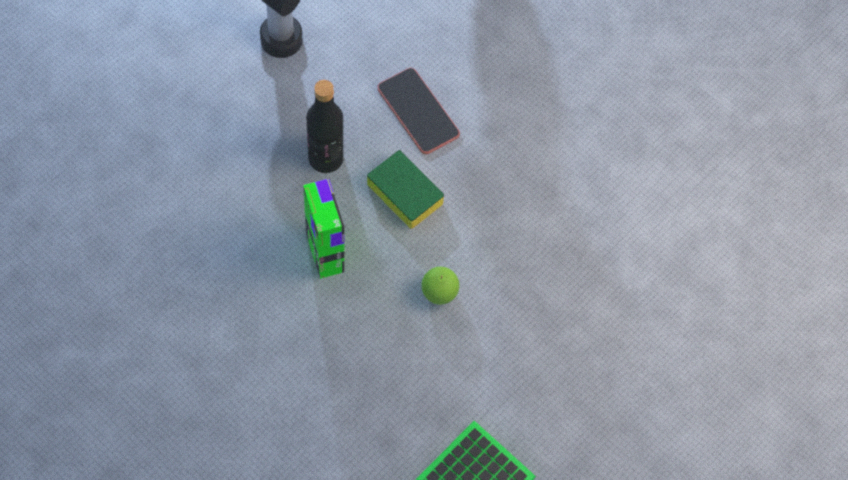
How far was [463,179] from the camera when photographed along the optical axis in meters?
2.650

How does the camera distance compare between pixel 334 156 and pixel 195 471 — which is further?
pixel 334 156

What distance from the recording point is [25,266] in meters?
2.548

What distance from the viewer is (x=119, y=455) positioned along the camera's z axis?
2422 millimetres

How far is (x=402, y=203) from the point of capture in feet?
8.485

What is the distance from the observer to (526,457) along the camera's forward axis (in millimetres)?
2449

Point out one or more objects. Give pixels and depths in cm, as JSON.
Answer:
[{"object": "sponge", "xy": [405, 189], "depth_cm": 259.7}, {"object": "phone", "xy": [418, 111], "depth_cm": 269.2}]

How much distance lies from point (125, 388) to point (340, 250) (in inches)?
15.76

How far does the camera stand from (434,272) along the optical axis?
2516 mm

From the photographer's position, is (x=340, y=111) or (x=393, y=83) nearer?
(x=340, y=111)

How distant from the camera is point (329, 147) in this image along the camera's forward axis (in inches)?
100.87

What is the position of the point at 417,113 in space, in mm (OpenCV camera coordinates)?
(-11, -216, 2690)

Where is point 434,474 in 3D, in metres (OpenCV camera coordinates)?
(0.016, 0.360, 2.414)

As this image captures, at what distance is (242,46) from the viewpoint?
2.741m

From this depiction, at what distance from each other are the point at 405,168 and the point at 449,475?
1.722 ft

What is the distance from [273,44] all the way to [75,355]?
63.4 cm

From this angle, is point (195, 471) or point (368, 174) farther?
point (368, 174)

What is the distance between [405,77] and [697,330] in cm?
66.1
